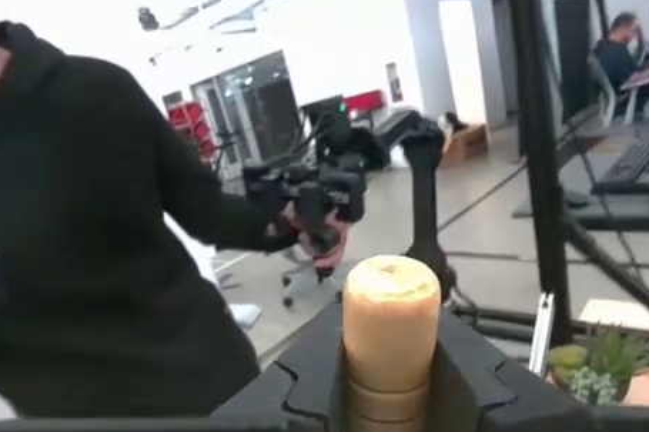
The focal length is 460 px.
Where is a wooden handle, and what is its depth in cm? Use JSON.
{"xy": [390, 297], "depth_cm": 7.8}
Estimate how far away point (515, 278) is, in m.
2.875
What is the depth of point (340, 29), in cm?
593.3
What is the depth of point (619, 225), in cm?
110.7
